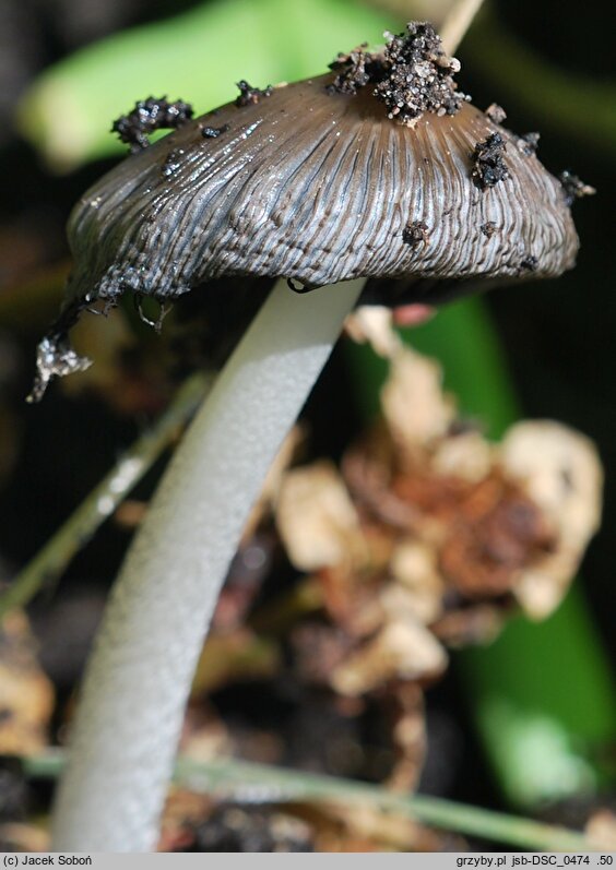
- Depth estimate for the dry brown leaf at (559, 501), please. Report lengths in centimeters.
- ~13.4 centimeters.
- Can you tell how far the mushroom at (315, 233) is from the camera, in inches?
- ~3.2 inches.
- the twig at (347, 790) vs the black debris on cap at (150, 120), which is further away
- The twig.
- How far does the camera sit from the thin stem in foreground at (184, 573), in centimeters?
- ~10.2 centimeters.
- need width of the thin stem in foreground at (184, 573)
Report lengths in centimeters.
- ~0.6 centimeters.
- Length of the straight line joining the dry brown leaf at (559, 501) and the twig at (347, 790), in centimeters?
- ~3.2 centimeters.
